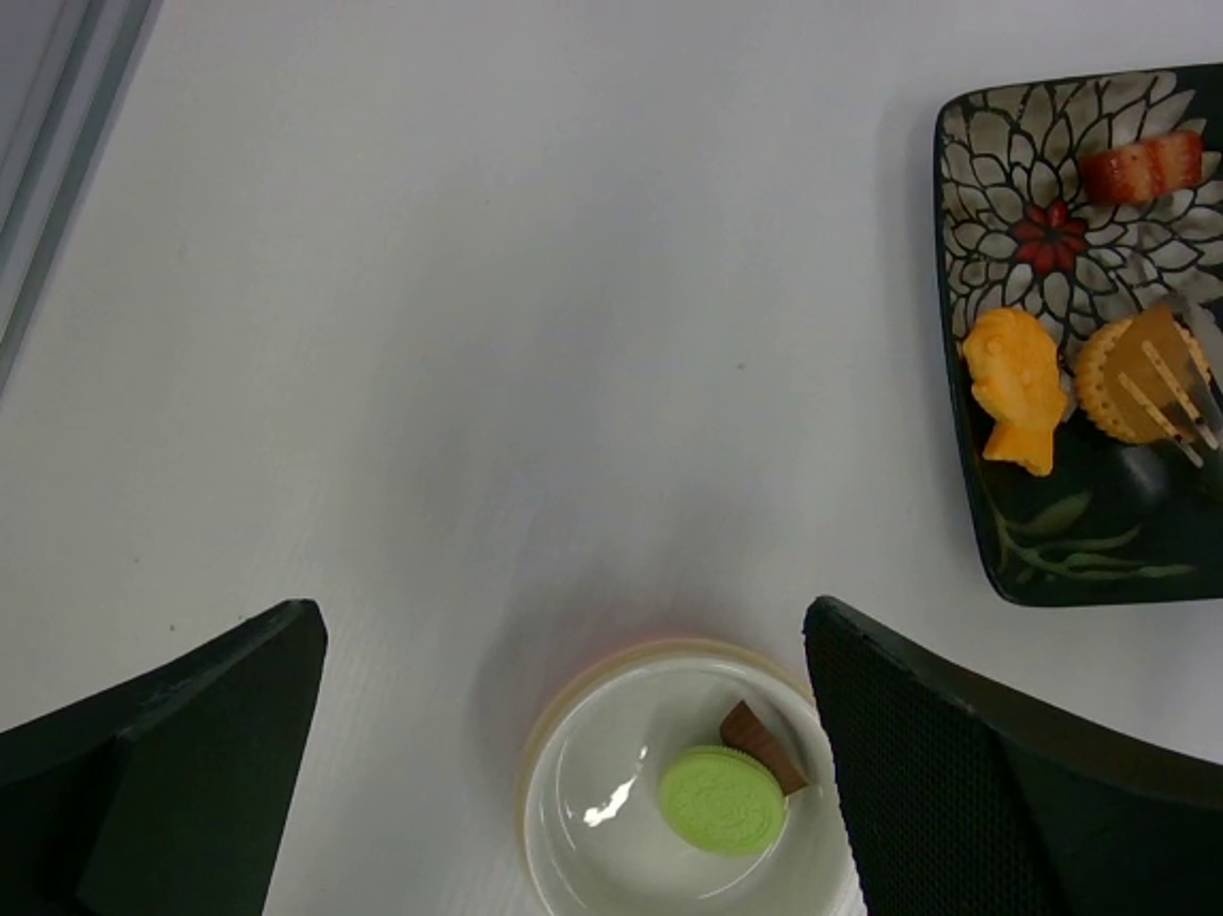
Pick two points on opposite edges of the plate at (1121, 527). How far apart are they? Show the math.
Real size ≈ 19.2 cm
Edges: (1078, 79), (1078, 603)
Size in pixels = 603 − 79 = 524 px
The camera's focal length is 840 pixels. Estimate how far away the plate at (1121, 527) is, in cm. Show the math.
Depth = focal length × real size ÷ size in pixels = 840 × 19.2 ÷ 524 = 30.8 cm
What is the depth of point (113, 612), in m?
0.325
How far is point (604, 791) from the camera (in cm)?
31.0
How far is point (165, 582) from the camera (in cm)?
32.5
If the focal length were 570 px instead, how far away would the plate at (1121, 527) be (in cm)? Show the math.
Depth = focal length × real size ÷ size in pixels = 570 × 19.2 ÷ 524 = 20.9 cm
